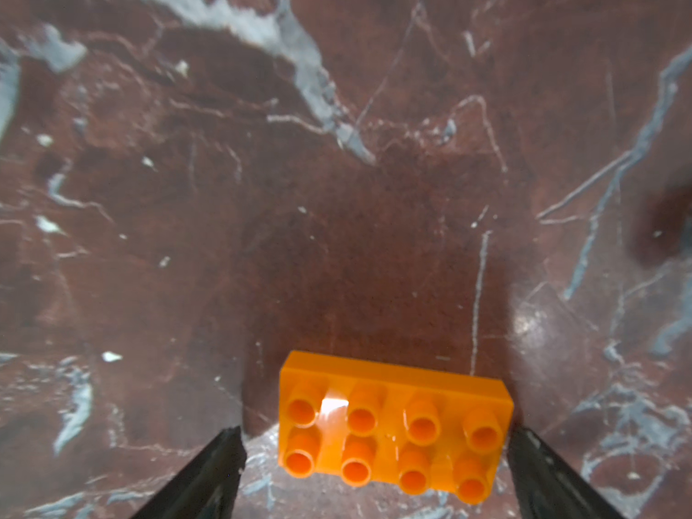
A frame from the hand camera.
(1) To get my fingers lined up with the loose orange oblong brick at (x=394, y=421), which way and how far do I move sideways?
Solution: right by 0.5 centimeters
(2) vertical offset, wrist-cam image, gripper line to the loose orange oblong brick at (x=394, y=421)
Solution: up by 1.3 centimeters
